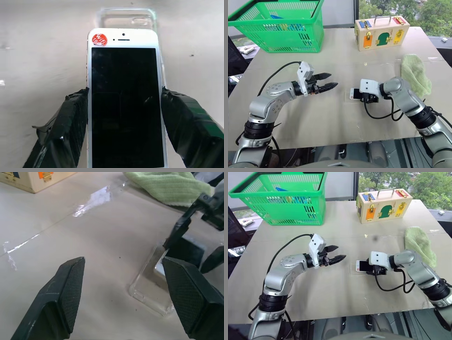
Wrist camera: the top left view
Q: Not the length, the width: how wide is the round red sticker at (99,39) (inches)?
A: 0.5 in
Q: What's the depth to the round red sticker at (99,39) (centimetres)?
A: 11.1 cm
